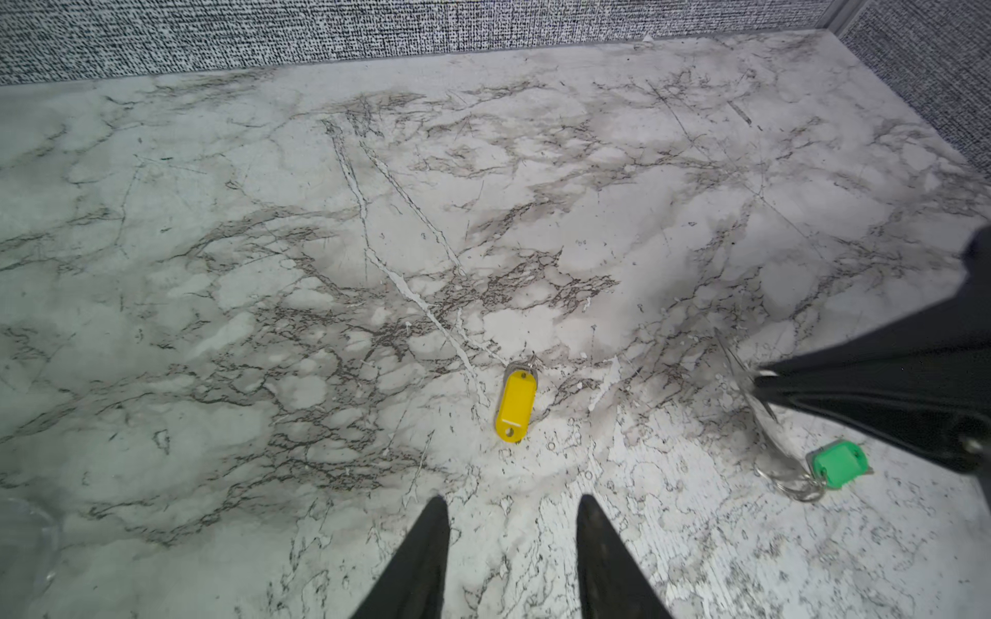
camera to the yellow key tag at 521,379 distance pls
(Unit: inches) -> roughly 10.0in
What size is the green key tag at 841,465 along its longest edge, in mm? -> roughly 42mm
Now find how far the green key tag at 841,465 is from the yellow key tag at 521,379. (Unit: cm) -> roughly 24.4cm
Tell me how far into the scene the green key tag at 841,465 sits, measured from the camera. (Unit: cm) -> roughly 25.6cm
